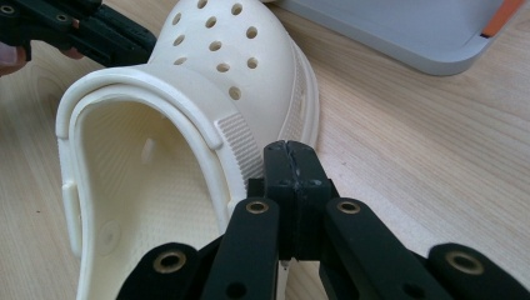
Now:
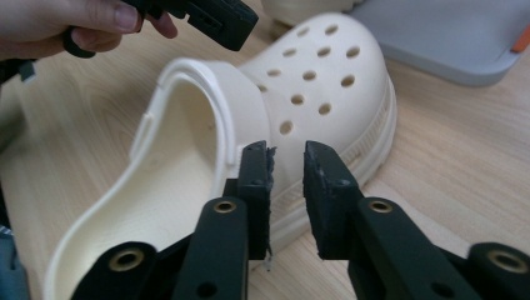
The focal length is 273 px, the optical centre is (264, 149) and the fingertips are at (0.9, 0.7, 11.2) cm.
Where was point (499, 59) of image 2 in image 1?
[468, 43]
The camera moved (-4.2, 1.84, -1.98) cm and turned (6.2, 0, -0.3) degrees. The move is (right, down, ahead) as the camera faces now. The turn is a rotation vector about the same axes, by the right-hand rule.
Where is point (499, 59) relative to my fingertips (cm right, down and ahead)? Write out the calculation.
In image 1: (468, 43)
Lens distortion: small
With the camera's turn undone = (468, 43) rotated by (-6.2, 0, 0.3) degrees = (461, 77)
Disparity in x = 461 − 499 = -38 px
Pixels from centre = 461 − 264 = 197 px
Depth = (focal length × move right − pixels from centre × move ahead) ÷ disparity = (273 × (-4.2) − 197 × (-1.98)) ÷ (-38) = (-1146.6 − (-390.06)) ÷ (-38) = -756.54 ÷ (-38) = 19.9 cm
Right of the camera ≈ 17.3 cm
Down from the camera ≈ -6.7 cm
From the fingertips = (right, down, depth) − fingertips = (17.3, -6.7, 19.9) − (0.9, 0.7, 11.2) = (16.4, -7.4, 8.7) cm
Is that point where the fingertips would close? no
